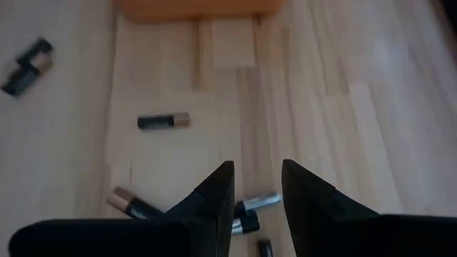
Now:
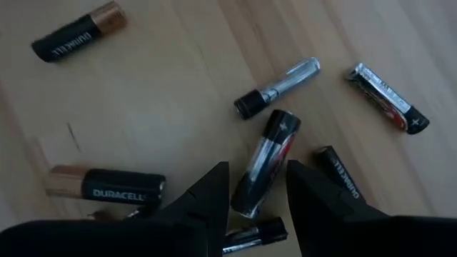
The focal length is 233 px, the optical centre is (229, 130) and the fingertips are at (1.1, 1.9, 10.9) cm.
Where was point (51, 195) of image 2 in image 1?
[108, 204]
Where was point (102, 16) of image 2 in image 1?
[179, 119]
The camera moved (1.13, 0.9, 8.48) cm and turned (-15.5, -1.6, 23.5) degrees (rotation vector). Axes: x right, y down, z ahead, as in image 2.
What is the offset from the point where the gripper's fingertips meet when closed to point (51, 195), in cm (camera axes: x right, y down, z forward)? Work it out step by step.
Match in image 1: (108, 204)
Lens distortion: small
Without the rotation = (108, 204) rotated by (15.5, 1.6, -23.5) degrees = (148, 177)
Disparity in x = 148 - 51 = 97 px
Pixels from centre = 148 - 229 = -81 px
Depth = (focal length * move right - pixels from centre * move ahead) / disparity = (233 * 1.13 - (-81) * 8.48) / 97 = (263.29 - (-686.88)) / 97 = 950.17 / 97 = 9.8 cm
Right of the camera = (x - centre x) * depth / focal length = (51 - 229) * 9.8 / 233 = -7.5 cm
Down from the camera = (y - centre y) * depth / focal length = (195 - 130) * 9.8 / 233 = 2.7 cm
From the fingertips = (right, down, depth) - fingertips = (-7.5, 2.7, 9.8) - (1.1, 1.9, 10.9) = (-8.6, 0.8, -1.1) cm
Between the fingers? no
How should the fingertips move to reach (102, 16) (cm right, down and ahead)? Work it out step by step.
Match in image 1: (179, 119)
Lens distortion: small
Without the rotation = (179, 119) rotated by (15.5, 1.6, -23.5) degrees = (171, 76)
Disparity in x = 171 - 102 = 69 px
Pixels from centre = 171 - 229 = -58 px
Depth = (focal length * move right - pixels from centre * move ahead) / disparity = (233 * 1.13 - (-58) * 8.48) / 69 = (263.29 - (-491.84)) / 69 = 755.13 / 69 = 10.9 cm
Right of the camera: about -6.1 cm
Down from the camera: about -5.4 cm
From the fingertips = (right, down, depth) - fingertips = (-6.1, -5.4, 10.9) - (1.1, 1.9, 10.9) = (-7.2, -7.3, 0.0) cm
Between the fingers? no
